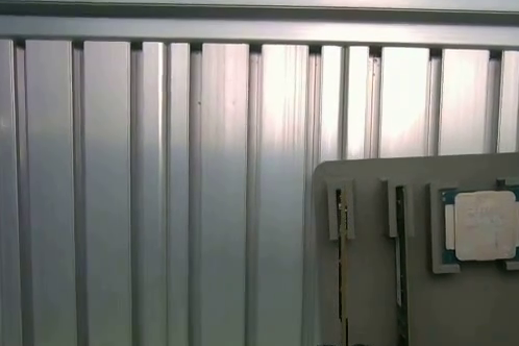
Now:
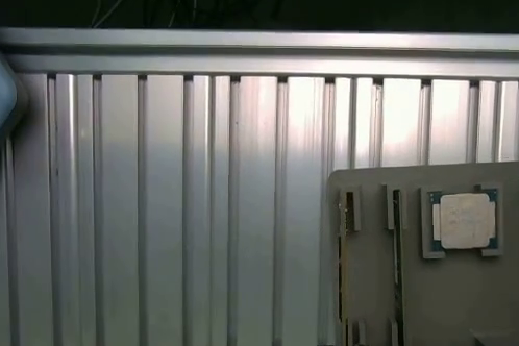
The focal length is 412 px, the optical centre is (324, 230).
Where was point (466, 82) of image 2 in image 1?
[485, 53]
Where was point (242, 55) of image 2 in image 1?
[204, 17]
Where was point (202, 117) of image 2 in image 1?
[155, 95]
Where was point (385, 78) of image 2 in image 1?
[384, 47]
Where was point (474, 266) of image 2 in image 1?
[496, 282]
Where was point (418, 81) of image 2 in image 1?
[425, 51]
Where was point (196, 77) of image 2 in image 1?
[146, 45]
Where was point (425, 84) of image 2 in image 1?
[434, 55]
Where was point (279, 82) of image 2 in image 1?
[252, 52]
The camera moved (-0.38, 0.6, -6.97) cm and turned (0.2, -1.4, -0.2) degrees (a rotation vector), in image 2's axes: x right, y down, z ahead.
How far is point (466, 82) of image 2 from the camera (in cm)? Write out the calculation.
Same point in image 1: (485, 53)
Lens distortion: small
With the camera's turn undone = (485, 53) rotated by (-0.2, 1.4, 0.2) degrees = (497, 54)
Parallax in x = 497 − 466 = 31 px
Pixels from centre = 497 − 324 = 173 px
Depth = (focal length × move right − pixels from centre × move ahead) ÷ parallax = (412 × (-0.38) − 173 × (-6.97)) ÷ 31 = (-156.56 − (-1205.81)) ÷ 31 = 1049.25 ÷ 31 = 33.8 cm
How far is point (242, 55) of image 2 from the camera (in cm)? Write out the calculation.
Same point in image 1: (204, 17)
Lens distortion: small
With the camera's turn undone = (204, 17) rotated by (-0.2, 1.4, 0.2) degrees = (216, 20)
Parallax in y = 20 − 55 = -35 px
Pixels from centre = 20 − 230 = -210 px
Depth = (focal length × move down − pixels from centre × move ahead) ÷ parallax = (412 × 0.6 − (-210) × (-6.97)) ÷ (-35) = (247.2 − 1463.7) ÷ (-35) = -1216.5 ÷ (-35) = 34.8 cm
